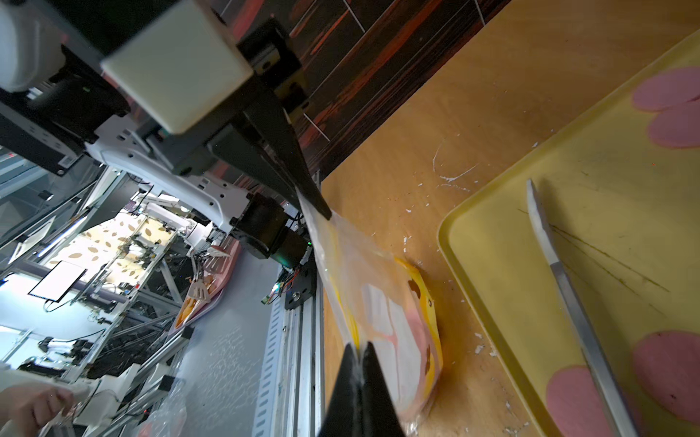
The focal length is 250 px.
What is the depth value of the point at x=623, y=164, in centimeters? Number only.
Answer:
21
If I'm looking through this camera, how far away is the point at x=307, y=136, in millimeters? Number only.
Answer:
677
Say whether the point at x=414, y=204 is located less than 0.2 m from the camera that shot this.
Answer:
nope
